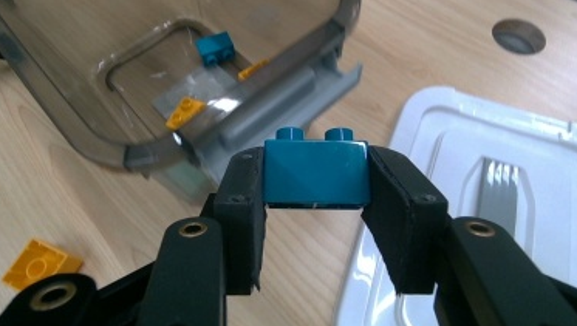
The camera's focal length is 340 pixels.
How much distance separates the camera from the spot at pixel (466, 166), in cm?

25.9 centimetres or so.

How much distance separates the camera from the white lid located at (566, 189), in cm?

Estimated at 25.1 centimetres.

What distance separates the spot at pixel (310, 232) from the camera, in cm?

It's about 25.0 centimetres away.

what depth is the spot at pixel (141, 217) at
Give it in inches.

It's 10.2 inches away.

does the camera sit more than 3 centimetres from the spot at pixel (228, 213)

yes

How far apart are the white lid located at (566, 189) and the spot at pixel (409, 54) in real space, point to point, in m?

Around 0.170 metres.

